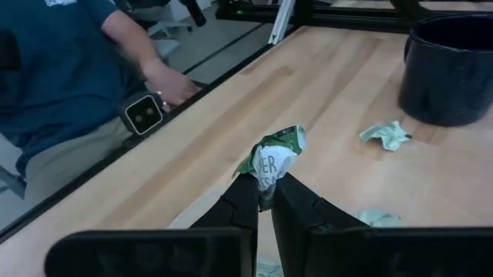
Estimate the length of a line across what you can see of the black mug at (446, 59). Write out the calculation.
Physical span ≈ 12.2 cm
Edges: (446, 15), (446, 125)
Span in pixels = 125 - 15 = 110 px
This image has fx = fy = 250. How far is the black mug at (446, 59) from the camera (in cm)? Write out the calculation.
Depth = focal length · physical span / span in pixels = 250 · 12.2 / 110 = 27.7 cm
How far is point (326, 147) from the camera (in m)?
0.281
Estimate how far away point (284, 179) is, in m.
0.090
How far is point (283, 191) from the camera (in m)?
0.080
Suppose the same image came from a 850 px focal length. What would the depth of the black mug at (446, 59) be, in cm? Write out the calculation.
Depth = focal length · physical span / span in pixels = 850 · 12.2 / 110 = 94.3 cm
